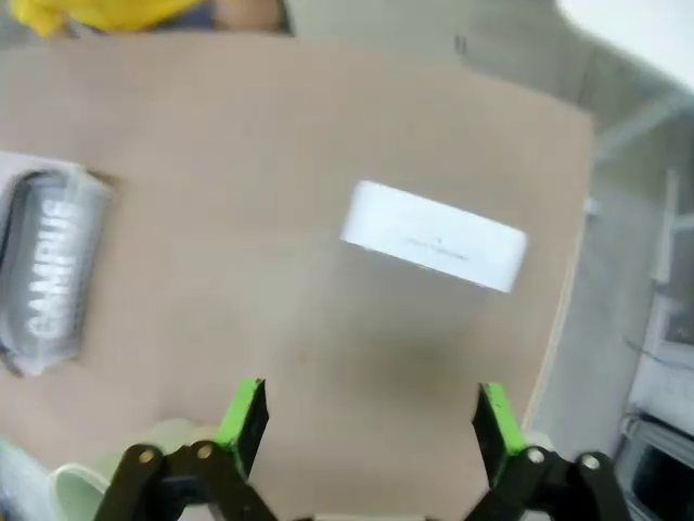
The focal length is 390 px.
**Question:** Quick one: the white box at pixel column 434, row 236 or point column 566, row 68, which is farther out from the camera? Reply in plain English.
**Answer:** Point column 566, row 68 sits farther back.

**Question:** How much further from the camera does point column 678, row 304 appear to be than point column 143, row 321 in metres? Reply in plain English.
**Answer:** Estimated 0.677 meters.

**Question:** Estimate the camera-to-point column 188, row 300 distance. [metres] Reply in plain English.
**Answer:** Approximately 0.360 meters.

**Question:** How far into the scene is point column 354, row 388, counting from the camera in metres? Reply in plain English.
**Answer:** The camera is 0.343 meters from point column 354, row 388.

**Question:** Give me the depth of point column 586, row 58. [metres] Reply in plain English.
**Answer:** I'd say 1.160 meters.

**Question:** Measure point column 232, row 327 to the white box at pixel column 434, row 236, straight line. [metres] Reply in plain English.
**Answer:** Approximately 0.202 meters.

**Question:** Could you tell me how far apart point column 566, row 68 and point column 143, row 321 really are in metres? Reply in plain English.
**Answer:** ~1.516 meters

